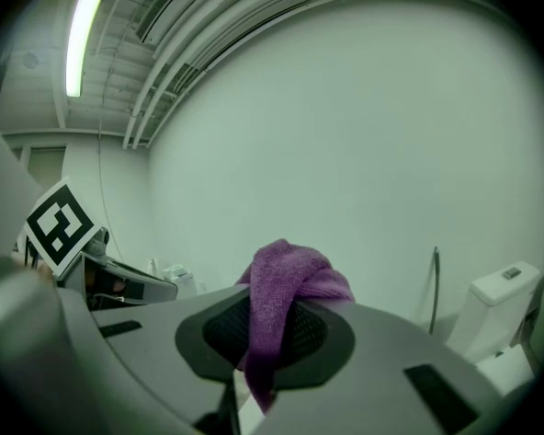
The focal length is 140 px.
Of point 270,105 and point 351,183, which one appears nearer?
point 351,183

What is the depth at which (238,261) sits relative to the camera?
99.5cm

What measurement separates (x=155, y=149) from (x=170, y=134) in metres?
0.626

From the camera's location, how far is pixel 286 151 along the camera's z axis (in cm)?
73.7

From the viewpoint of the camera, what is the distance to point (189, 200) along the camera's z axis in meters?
1.245

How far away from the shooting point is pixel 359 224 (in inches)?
23.45

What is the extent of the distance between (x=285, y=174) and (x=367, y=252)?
1.926 ft

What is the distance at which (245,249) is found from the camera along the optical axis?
3.112ft

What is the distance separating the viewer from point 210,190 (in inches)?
42.06

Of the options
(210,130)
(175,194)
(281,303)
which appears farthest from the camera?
(175,194)

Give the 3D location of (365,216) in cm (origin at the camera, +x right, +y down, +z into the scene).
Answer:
(43.6, -0.4, 58.0)

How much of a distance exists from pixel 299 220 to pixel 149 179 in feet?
8.769

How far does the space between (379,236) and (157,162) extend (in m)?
2.694

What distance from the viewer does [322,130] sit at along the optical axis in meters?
0.629

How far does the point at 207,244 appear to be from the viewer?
116.7 cm

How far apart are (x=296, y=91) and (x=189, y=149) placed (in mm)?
1128

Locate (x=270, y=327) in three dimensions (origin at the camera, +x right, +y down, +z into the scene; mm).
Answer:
(0, 71, 75)

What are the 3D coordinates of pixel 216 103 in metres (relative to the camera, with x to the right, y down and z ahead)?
(-0.488, -1.019, 0.970)

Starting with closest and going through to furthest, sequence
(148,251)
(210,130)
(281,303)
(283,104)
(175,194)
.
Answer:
1. (281,303)
2. (283,104)
3. (210,130)
4. (175,194)
5. (148,251)

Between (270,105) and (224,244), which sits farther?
(224,244)

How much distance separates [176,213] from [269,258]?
5.650 feet

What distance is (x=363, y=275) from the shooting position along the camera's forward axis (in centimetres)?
59.8

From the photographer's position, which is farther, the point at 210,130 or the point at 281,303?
the point at 210,130
